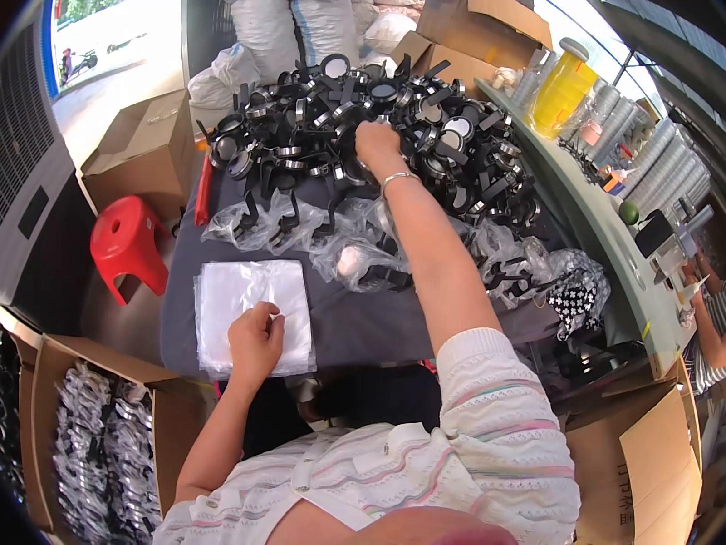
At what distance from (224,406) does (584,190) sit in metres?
0.895

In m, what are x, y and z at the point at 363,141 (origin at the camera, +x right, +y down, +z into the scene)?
(-0.001, -0.218, 0.430)

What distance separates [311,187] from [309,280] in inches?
9.54

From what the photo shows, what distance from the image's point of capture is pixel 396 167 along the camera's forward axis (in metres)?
0.387

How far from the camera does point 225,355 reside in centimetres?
37.5

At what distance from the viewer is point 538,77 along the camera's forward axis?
0.652m

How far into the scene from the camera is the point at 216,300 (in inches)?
15.80

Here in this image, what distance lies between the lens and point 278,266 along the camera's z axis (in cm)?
46.3

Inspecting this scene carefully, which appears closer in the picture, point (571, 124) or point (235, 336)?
point (235, 336)

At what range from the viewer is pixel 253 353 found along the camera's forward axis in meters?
0.335

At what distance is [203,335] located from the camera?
36.5cm

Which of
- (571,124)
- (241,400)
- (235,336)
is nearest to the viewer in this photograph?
(241,400)

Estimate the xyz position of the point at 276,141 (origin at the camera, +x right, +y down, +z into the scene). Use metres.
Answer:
(-0.187, -0.277, 0.531)

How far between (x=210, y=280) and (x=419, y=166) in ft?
1.538

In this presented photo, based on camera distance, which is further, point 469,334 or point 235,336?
point 235,336

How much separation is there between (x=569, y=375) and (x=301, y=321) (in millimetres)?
1027

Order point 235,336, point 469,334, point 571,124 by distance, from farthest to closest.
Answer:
point 571,124, point 235,336, point 469,334

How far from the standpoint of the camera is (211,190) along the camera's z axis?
532mm

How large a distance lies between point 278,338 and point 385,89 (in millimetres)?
557

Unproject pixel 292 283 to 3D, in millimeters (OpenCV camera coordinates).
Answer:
(-117, 18, 455)

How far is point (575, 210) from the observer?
0.562 m

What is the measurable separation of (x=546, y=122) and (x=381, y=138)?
0.608m
